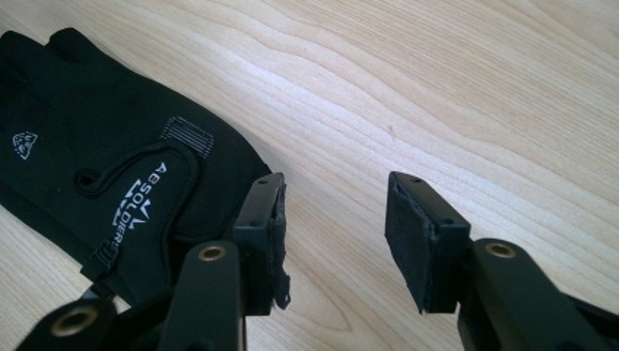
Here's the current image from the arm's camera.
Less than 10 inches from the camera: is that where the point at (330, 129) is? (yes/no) yes
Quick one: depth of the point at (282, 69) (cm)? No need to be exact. around 20 centimetres
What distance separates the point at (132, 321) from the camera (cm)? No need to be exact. around 6 centimetres
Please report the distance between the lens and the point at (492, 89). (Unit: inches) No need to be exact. around 7 inches
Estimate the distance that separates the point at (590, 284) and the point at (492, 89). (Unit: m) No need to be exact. around 0.11 metres
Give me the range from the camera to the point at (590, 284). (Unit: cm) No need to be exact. around 16 centimetres
